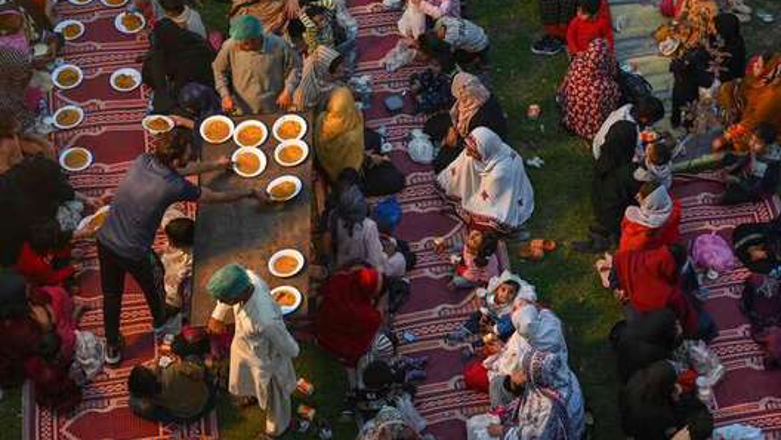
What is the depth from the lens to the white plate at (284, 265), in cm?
1167.2
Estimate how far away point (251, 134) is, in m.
12.531
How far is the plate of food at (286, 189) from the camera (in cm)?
1207.8
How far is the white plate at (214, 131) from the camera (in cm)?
1253.9
